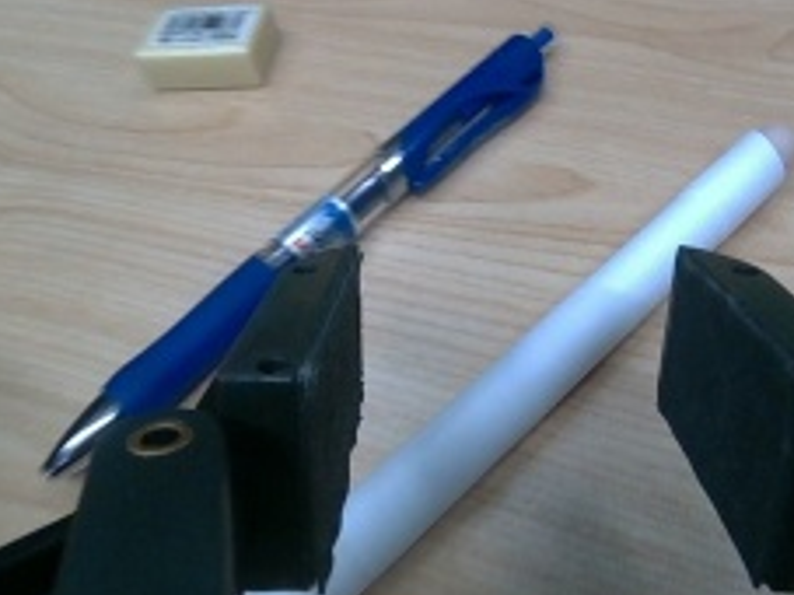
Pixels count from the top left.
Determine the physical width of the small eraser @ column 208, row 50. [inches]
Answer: approx. 0.8 in
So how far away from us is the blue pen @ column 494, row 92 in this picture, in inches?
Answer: approx. 7.0 in
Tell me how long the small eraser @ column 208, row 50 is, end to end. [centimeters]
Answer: approx. 3.5 cm
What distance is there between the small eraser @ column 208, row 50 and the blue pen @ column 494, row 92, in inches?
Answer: approx. 3.0 in
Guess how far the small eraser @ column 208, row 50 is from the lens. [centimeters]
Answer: approx. 19.6 cm
